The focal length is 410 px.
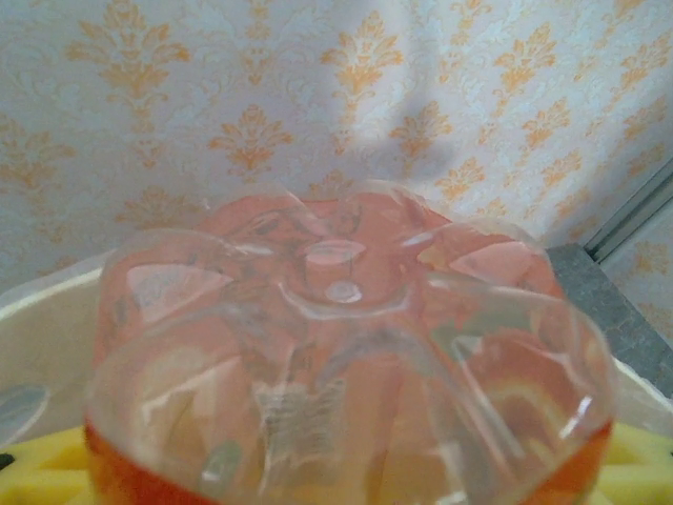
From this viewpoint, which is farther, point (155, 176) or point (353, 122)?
point (353, 122)

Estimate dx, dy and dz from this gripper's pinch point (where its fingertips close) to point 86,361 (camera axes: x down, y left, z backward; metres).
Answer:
(0.001, 0.082, -0.043)

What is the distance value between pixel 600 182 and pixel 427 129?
0.316m

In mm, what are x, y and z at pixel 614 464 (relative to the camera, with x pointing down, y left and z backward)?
(31, -42, -61)

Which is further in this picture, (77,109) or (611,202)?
(611,202)

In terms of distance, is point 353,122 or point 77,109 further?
point 353,122

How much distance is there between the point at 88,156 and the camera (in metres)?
0.260

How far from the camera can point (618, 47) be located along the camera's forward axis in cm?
34.8

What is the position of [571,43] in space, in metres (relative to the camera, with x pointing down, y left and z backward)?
(-0.167, -0.191, -0.326)

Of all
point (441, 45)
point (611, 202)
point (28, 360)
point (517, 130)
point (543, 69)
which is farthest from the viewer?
point (611, 202)

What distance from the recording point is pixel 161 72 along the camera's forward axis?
236 mm

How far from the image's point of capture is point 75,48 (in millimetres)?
212

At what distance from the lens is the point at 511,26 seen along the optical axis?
11.60 inches

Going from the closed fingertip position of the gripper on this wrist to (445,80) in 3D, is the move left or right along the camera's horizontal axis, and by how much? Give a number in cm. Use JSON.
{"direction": "right", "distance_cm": 8.5}

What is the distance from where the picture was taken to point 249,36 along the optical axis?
0.780 feet

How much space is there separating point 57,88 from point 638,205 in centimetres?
68.4

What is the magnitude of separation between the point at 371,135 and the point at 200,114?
0.133 m

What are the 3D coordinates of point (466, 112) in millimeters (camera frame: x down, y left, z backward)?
(-119, -113, -345)

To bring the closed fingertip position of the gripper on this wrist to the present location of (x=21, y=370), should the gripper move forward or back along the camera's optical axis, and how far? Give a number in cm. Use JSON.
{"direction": "forward", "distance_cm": 2.5}

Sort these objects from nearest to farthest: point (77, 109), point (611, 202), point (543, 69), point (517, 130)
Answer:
1. point (77, 109)
2. point (543, 69)
3. point (517, 130)
4. point (611, 202)

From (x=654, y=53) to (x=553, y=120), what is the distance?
96 millimetres

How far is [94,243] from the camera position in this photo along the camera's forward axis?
12.41 inches

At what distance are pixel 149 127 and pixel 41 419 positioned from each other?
0.600 ft

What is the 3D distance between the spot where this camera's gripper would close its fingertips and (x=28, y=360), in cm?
9.2

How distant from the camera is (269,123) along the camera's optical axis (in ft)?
0.946

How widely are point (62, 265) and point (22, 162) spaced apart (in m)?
0.100

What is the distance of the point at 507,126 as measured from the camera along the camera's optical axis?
0.378 m
